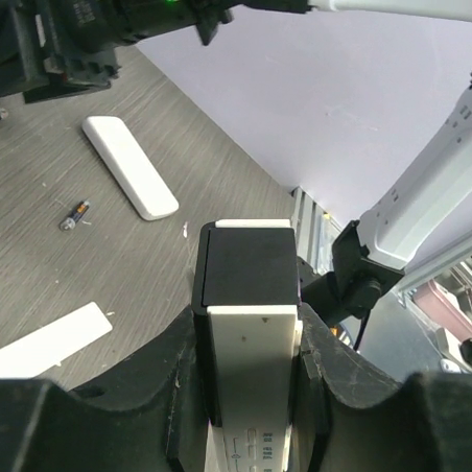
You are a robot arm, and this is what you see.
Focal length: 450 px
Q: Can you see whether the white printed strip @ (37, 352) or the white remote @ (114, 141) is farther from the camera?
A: The white remote.
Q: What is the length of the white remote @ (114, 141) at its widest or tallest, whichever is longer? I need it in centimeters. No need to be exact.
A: 14 centimeters.
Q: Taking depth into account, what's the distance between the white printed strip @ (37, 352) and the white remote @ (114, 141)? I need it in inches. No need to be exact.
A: 10 inches.
